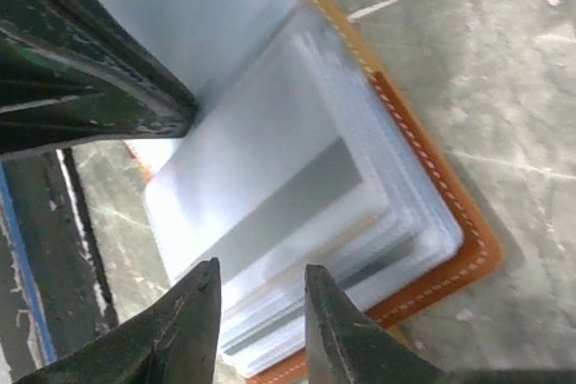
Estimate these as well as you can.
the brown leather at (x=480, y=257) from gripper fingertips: 6 cm
